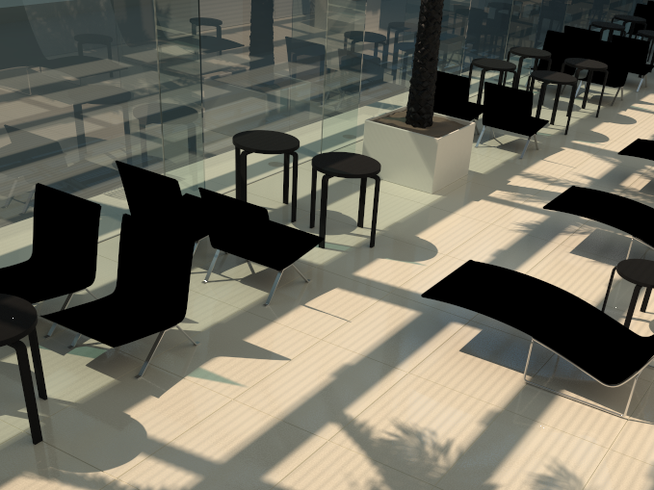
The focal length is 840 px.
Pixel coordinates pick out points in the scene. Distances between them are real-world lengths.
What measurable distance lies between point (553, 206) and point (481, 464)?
162 inches

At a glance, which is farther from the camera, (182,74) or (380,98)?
(380,98)

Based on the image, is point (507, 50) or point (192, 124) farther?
point (507, 50)

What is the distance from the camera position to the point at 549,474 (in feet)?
17.6

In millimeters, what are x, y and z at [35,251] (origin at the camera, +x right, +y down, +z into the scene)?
(-2396, 83, 7271)

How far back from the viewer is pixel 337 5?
1055 centimetres

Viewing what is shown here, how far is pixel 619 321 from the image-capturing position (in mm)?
7537

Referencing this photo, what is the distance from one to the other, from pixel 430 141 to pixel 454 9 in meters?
3.46

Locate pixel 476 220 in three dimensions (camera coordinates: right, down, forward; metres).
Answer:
(1.67, -0.26, 9.59)

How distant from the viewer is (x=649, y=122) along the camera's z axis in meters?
14.2

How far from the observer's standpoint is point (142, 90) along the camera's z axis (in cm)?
841

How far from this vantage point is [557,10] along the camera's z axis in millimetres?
17104

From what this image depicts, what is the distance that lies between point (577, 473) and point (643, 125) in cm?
992

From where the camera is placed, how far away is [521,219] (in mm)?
9724

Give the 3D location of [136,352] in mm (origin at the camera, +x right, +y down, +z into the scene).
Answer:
(-1459, 826, 6526)

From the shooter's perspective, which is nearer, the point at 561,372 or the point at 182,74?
the point at 561,372

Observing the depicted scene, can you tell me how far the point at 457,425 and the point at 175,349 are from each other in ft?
7.49

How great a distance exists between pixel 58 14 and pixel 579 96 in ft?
34.3

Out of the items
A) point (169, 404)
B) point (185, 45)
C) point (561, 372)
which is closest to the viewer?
point (169, 404)

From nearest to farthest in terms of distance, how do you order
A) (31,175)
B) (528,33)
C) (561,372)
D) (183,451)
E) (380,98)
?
(183,451), (561,372), (31,175), (380,98), (528,33)

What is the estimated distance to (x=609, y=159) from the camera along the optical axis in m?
12.2

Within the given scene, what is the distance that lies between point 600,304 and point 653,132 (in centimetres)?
683

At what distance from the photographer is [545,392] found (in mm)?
6330
